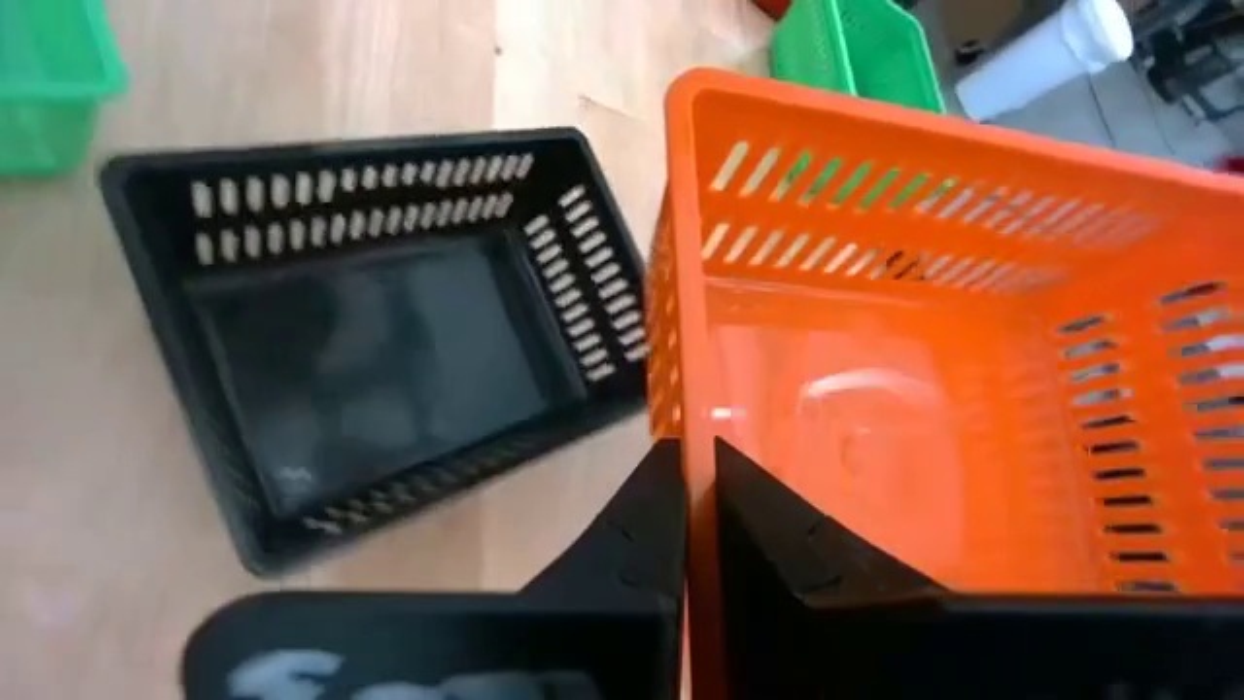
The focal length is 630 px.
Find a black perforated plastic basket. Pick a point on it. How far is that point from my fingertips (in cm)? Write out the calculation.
Where the fingertips would meet: at (686, 461), depth ≈ 10.9 cm
Black perforated plastic basket: at (380, 337), depth ≈ 22.5 cm
Forward = object depth − fingertip depth = 22.5 − 10.9 = 11.6 cm
Right of the fingertips ≈ -9.8 cm
Down from the fingertips ≈ -2.4 cm
Straight-line distance = √(forward² + right² + down²) = √(11.6² + (-9.8)² + (-2.4)²) = 15.4 cm
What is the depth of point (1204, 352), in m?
0.159
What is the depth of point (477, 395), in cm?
23.9
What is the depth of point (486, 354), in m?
0.247
